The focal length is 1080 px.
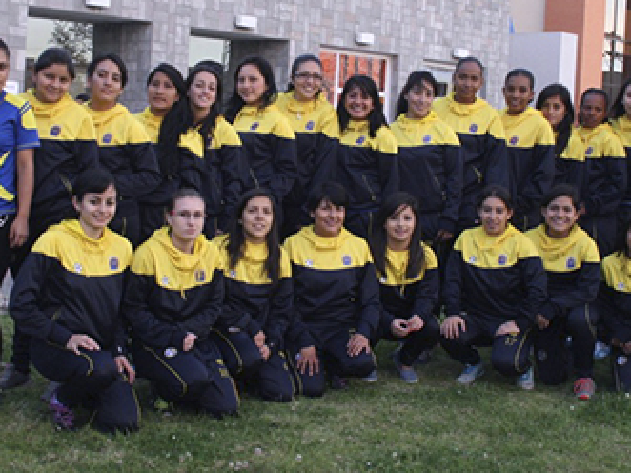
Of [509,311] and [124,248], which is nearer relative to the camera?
[124,248]

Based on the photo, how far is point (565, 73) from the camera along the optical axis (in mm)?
24968

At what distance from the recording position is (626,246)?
654 cm

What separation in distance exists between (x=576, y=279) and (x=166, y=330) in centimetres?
261

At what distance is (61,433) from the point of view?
16.1 ft

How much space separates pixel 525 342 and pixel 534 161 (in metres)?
1.30

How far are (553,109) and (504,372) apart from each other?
1.97m

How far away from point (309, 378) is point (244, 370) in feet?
1.46

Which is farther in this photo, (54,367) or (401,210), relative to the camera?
(401,210)

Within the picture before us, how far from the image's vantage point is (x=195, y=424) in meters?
5.19

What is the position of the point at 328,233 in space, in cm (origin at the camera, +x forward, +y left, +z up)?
(615, -7, 2)

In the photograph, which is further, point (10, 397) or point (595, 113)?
point (595, 113)

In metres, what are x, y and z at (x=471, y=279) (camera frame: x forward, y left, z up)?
(6.51, -0.94, -0.26)

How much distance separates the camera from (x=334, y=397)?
590 cm

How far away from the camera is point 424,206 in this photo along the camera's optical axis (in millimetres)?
6724

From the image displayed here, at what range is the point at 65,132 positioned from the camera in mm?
5465

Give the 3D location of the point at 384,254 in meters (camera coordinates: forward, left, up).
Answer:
(6.42, -0.41, -0.11)

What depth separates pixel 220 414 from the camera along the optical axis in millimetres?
5330

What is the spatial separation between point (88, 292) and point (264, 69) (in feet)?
6.24

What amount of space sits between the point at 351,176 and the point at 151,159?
4.80ft

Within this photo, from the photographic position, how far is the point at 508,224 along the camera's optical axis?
6.59 m
